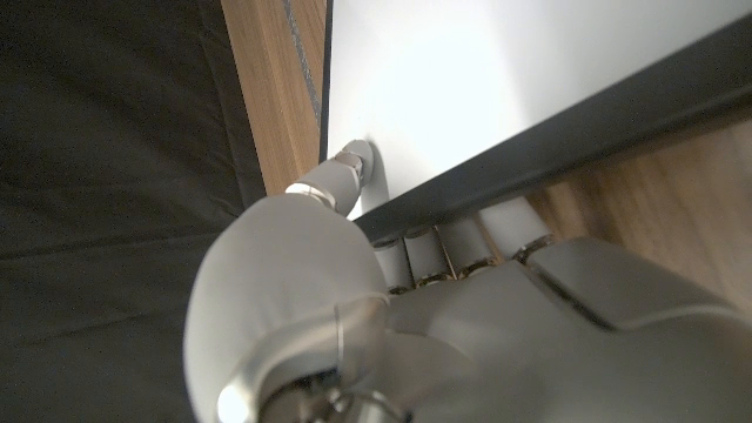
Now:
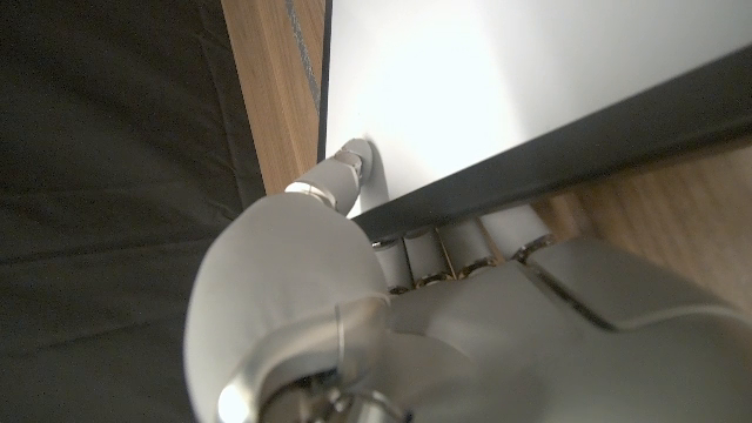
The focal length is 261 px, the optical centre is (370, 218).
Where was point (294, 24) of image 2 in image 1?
[292, 26]
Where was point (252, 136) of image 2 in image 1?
[251, 134]
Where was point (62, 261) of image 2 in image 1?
[70, 254]
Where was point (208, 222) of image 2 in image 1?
[210, 217]
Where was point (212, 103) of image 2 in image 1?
[212, 102]
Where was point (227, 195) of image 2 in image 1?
[227, 191]
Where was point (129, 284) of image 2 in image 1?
[134, 277]
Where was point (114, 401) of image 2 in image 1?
[121, 387]
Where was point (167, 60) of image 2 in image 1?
[168, 59]
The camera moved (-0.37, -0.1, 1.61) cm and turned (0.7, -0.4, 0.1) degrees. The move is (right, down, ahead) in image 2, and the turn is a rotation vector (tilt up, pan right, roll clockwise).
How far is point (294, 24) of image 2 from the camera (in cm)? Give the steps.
Same point in image 1: (292, 26)
Lens distortion: small, but non-square pixels can throw off triangulation
Depth ≈ 34.3 cm
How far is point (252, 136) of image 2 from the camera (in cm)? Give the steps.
Same point in image 1: (251, 134)
Lens distortion: small
With the camera's turn undone = (251, 134) rotated by (-0.7, 0.4, -0.1) degrees = (254, 138)
Parallax in x = 254 − 252 = 2 px, too small to triangulate
Depth ≈ 53.8 cm
